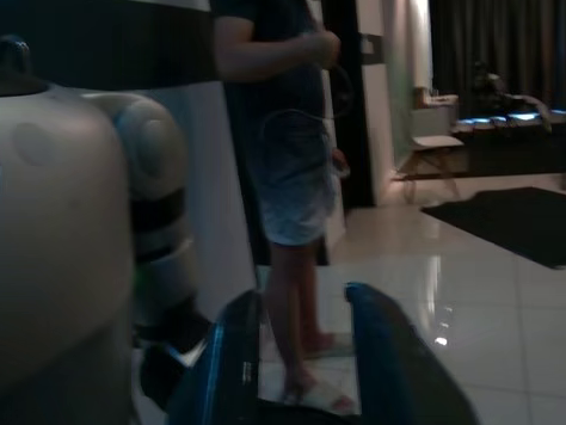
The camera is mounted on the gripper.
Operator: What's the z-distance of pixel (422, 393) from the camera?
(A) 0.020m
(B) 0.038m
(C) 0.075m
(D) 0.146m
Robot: (C) 0.075m
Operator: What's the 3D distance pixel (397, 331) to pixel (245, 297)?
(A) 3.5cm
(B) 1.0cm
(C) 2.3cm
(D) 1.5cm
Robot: (A) 3.5cm
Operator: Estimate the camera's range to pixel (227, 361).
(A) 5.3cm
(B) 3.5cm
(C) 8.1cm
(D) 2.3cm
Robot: (C) 8.1cm
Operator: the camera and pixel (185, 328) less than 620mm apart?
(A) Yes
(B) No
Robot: (A) Yes
